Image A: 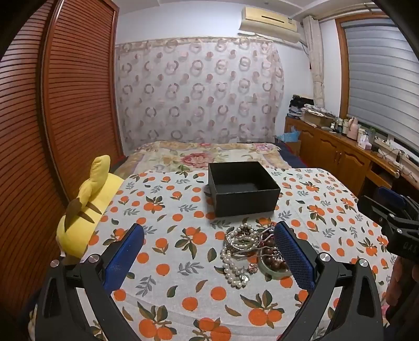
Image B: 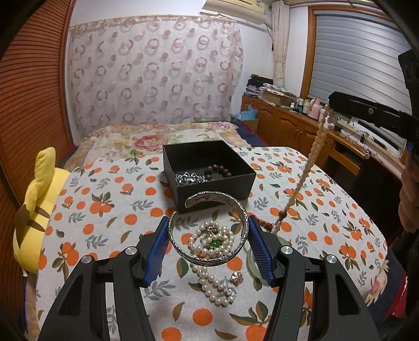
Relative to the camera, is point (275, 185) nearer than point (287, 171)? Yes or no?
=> Yes
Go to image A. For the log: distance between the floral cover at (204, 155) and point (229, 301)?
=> It's about 120.0 cm.
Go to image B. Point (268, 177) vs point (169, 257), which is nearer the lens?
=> Pretty sure it's point (169, 257).
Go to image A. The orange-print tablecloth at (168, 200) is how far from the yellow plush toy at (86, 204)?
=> 33.9 cm or so.
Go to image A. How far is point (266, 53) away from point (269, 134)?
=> About 122.5 cm apart.
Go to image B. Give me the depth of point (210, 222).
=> Somewhere near 21.8 cm.
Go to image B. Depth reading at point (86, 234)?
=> I'd estimate 17.7 cm.
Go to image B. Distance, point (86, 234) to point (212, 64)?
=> It's about 220.1 cm.
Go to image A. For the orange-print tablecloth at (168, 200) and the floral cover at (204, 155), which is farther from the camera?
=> The floral cover.
